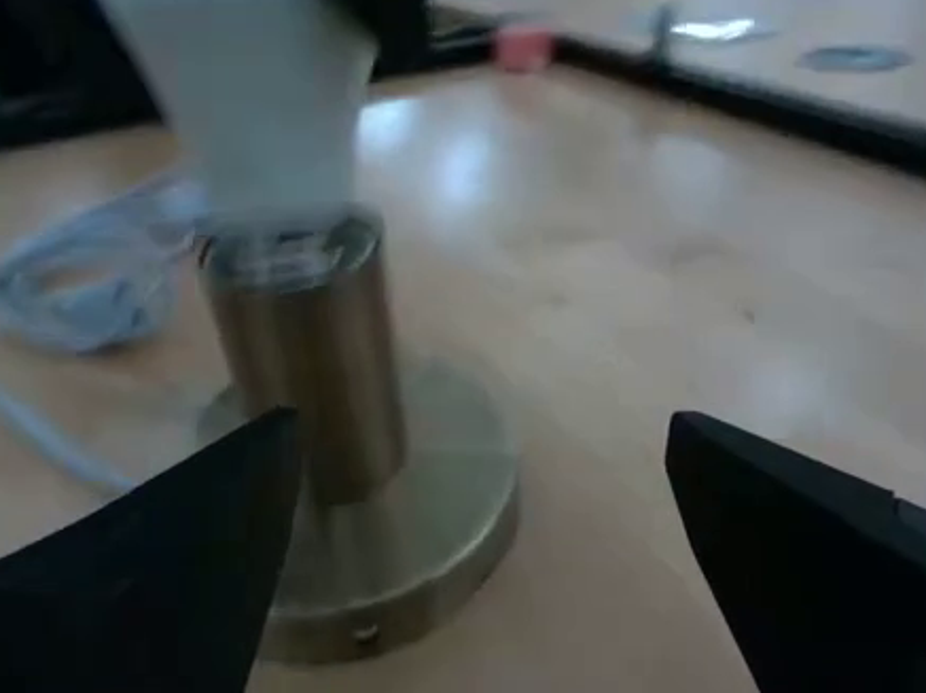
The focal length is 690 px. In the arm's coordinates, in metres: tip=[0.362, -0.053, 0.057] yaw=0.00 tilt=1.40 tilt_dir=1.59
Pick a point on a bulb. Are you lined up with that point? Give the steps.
Bulb: pixel (253, 54)
Going straight down, the gripper lands at: (499, 684)
Offset right in the image: about -0.038 m
Offset up in the image: about 0.053 m
Image right, in the arm's axes = (cos(yaw), sin(yaw)) = (cos(0.00), sin(0.00)) = (1.000, 0.000)
Image up, in the arm's axes = (-sin(yaw), cos(yaw)) = (0.000, 1.000)
Move = offset right * image right + offset up * image up = -0.038 * (1.000, 0.000) + 0.053 * (0.000, 1.000) = (-0.038, 0.053) m
Target = tip + move = (0.362, -0.053) + (-0.038, 0.053) = (0.324, 0.000) m
Length of the move = sqrt((-0.038)^2 + 0.053^2) = 0.065 m
Lined up (within 0.02 m)? 0.065 >= 0.02, so no
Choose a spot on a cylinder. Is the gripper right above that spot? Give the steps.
Cylinder: pixel (295, 280)
Going straight down, the gripper lands at: (499, 684)
Offset right in the image: about -0.035 m
Offset up in the image: about 0.040 m
Image right, in the arm's axes = (cos(yaw), sin(yaw)) = (cos(0.00), sin(0.00)) = (1.000, 0.000)
Image up, in the arm's axes = (-sin(yaw), cos(yaw)) = (0.000, 1.000)
Move = offset right * image right + offset up * image up = -0.035 * (1.000, 0.000) + 0.040 * (0.000, 1.000) = (-0.035, 0.040) m
Target = tip + move = (0.362, -0.053) + (-0.035, 0.040) = (0.327, -0.013) m
Length of the move = sqrt((-0.035)^2 + 0.040^2) = 0.053 m
Lined up (within 0.02 m)? 0.053 >= 0.02, so no
